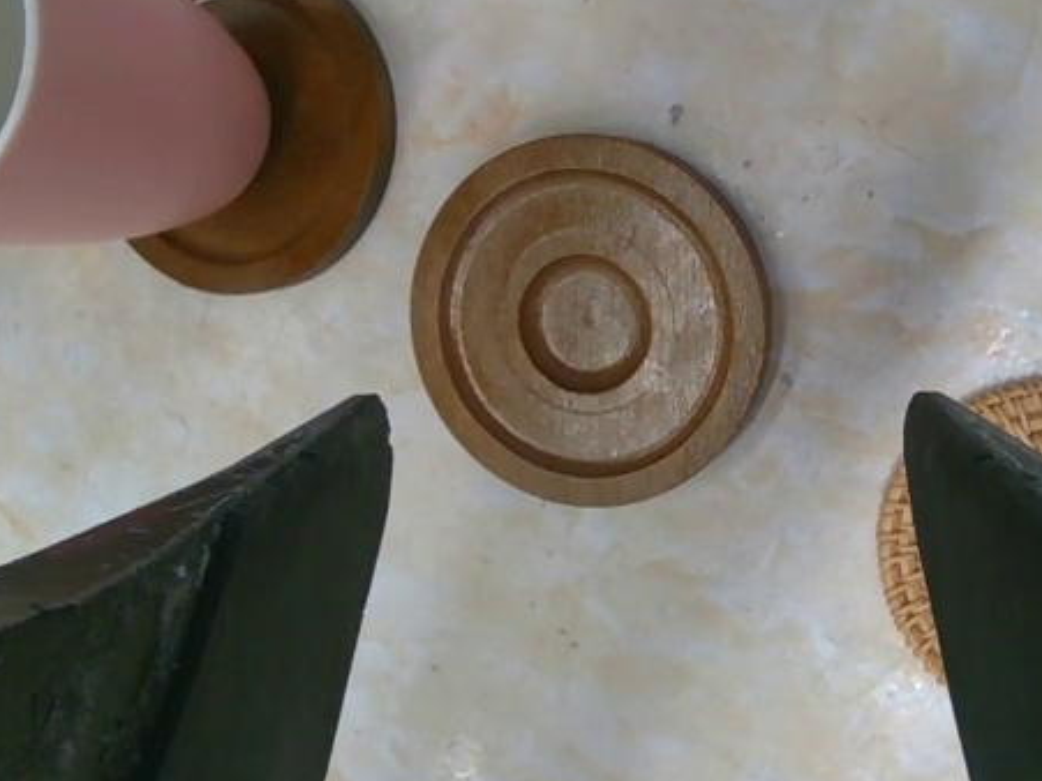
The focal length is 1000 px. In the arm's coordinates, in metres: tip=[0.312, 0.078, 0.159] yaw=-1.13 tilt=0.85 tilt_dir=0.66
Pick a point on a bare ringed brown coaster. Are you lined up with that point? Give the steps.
Bare ringed brown coaster: pixel (590, 320)
Where the gripper would land if lowered vertically: (768, 330)
Gap right in the image ≈ -0.053 m
Gap up in the image ≈ 0.001 m
Image right, in the arm's axes = (cos(yaw), sin(yaw)) = (cos(-1.13), sin(-1.13)) = (0.427, -0.904)
Image up, in the arm's axes = (-sin(yaw), cos(yaw)) = (0.904, 0.427)
Move = gap right · image right + gap up · image up = -0.053 · (0.427, -0.904) + 0.001 · (0.904, 0.427) = (-0.022, 0.048) m
Goal = tip + move = (0.312, 0.078) + (-0.022, 0.048) = (0.290, 0.126) m
Length of the move = √((-0.022)² + 0.048²) = 0.053 m
Lined up (within 0.02 m)? 0.053 ≥ 0.02, so no
